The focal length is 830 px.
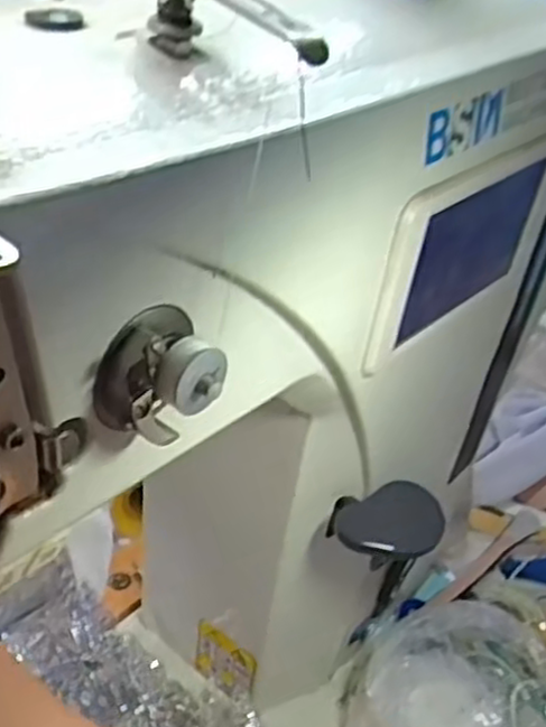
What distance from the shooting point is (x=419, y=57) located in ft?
1.043

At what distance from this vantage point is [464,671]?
538mm

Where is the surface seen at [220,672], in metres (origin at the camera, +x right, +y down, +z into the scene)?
(-0.036, 0.207, 0.534)

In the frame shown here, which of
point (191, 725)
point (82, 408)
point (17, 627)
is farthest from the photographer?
point (17, 627)

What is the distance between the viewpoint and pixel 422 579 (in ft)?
2.136

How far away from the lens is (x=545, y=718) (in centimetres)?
50.0

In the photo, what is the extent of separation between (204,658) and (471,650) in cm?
17.9

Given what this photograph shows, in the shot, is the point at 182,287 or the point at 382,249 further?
the point at 382,249

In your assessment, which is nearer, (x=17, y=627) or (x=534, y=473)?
(x=17, y=627)

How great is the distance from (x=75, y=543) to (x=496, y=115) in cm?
38.4

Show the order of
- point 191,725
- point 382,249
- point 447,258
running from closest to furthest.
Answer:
point 382,249 → point 447,258 → point 191,725

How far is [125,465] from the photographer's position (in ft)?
0.864

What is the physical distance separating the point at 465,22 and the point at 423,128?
7.0 centimetres

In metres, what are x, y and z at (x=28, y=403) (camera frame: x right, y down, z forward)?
(-0.064, 0.011, 0.221)

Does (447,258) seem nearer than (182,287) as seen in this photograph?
No

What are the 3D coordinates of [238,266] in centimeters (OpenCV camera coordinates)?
(-1.1, -2.8, 26.2)

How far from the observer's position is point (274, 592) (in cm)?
46.7

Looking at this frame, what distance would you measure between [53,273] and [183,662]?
0.423 m

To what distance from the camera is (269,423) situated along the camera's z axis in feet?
1.346

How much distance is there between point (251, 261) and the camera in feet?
0.875

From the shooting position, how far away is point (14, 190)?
0.200 meters

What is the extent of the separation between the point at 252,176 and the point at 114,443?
0.088 meters

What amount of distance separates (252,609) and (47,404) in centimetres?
29.8
